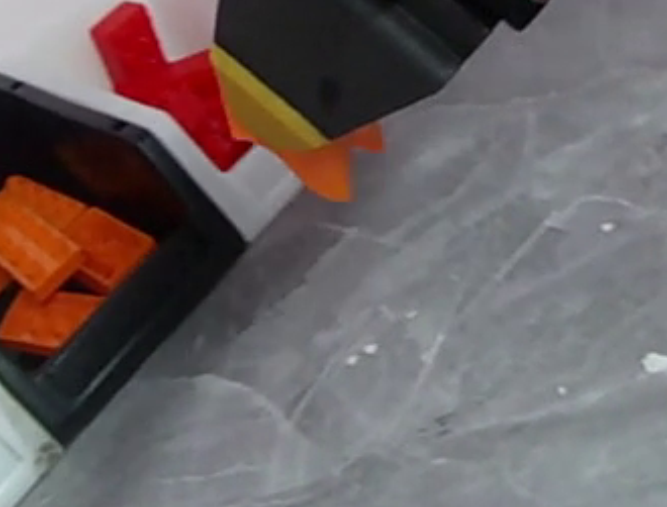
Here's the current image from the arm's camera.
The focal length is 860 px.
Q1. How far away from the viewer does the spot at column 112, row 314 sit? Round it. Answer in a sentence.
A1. The spot at column 112, row 314 sits about 34 cm away.

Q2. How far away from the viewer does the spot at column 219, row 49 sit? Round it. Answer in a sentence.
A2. The spot at column 219, row 49 sits about 19 cm away.

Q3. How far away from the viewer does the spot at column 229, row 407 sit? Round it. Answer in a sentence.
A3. The spot at column 229, row 407 sits about 35 cm away.

